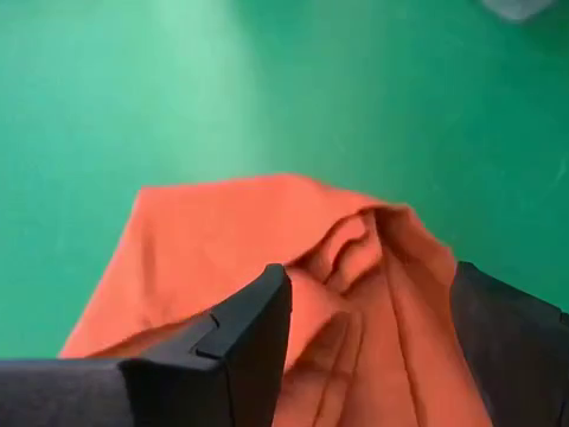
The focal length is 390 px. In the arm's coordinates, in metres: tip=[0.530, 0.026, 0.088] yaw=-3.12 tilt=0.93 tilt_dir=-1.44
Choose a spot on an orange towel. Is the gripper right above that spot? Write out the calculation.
Orange towel: at (376, 373)
Going straight down, the gripper lands at: (379, 336)
Offset right in the image: about -0.002 m
Offset up in the image: about -0.013 m
Image right, in the arm's axes = (cos(yaw), sin(yaw)) = (cos(-3.12), sin(-3.12)) = (-1.000, -0.022)
Image up, in the arm's axes = (-sin(yaw), cos(yaw)) = (0.022, -1.000)
Move = offset right * image right + offset up * image up = -0.002 * (-1.000, -0.022) + (-0.013) * (0.022, -1.000) = (0.002, 0.013) m
Goal = tip + move = (0.530, 0.026) + (0.002, 0.013) = (0.532, 0.039) m
Length of the move = sqrt(0.002^2 + 0.013^2) = 0.013 m
Lined up (within 0.02 m)? 0.013 < 0.02, so yes
